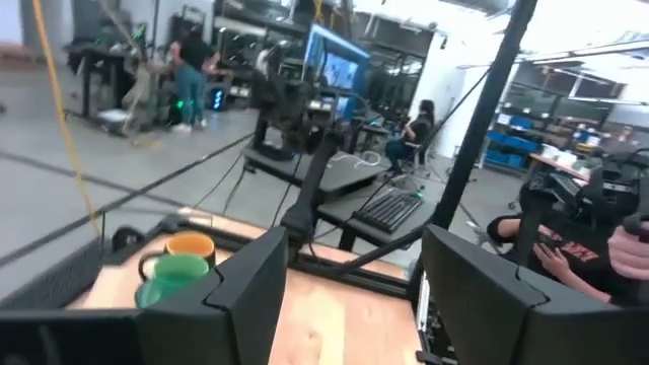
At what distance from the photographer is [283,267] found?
9.6 centimetres

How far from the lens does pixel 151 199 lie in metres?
2.929

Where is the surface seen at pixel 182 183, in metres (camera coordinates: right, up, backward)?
(-1.494, 0.024, -3.370)

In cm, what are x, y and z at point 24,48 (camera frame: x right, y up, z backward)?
(-429.5, 195.1, -462.0)

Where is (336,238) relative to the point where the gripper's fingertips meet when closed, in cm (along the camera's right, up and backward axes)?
(2.3, -17.5, -108.2)

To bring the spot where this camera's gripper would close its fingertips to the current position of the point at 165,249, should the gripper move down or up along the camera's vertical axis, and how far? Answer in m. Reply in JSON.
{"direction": "down", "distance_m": 0.106}

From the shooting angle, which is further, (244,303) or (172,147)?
(172,147)

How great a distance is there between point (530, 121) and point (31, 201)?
6208 mm

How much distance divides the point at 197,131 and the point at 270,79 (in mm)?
4985

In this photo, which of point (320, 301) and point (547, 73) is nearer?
point (320, 301)

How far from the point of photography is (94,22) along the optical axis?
3809 mm

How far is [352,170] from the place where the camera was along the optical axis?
1.544 m

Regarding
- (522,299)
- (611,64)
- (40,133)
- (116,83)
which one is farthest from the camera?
(611,64)

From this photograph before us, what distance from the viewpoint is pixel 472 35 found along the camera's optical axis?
489.3cm

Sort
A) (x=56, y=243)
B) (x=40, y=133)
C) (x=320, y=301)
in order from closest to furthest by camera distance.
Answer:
(x=320, y=301) → (x=56, y=243) → (x=40, y=133)

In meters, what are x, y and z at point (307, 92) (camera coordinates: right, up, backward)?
(-0.030, 0.144, -0.509)

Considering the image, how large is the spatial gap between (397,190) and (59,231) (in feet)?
7.240

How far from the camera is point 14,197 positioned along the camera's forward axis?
2353 mm

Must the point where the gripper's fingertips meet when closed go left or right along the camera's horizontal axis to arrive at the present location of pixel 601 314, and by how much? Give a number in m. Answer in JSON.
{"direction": "right", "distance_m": 0.028}

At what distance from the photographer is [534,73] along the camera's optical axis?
5.077 metres

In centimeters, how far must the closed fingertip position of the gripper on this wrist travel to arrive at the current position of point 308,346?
64.9

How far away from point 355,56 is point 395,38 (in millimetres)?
4074

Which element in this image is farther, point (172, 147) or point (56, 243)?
point (172, 147)

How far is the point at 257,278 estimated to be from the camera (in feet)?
0.237

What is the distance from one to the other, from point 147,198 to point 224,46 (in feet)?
10.297

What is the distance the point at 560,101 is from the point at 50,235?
640.1 centimetres

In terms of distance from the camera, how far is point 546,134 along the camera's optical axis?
513.1 centimetres
